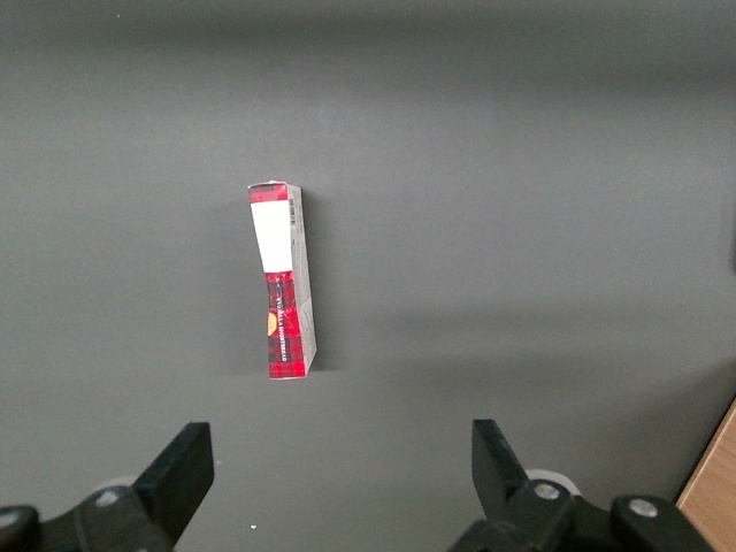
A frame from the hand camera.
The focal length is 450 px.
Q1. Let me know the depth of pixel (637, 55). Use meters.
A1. Approx. 0.486 meters

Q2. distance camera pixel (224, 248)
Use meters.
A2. Approx. 0.528 meters

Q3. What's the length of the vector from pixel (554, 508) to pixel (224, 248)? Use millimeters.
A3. Approx. 492 millimeters

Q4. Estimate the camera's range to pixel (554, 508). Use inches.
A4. Approx. 3.6 inches

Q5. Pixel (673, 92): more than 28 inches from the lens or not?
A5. No

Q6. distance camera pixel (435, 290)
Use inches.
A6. Approx. 21.2 inches

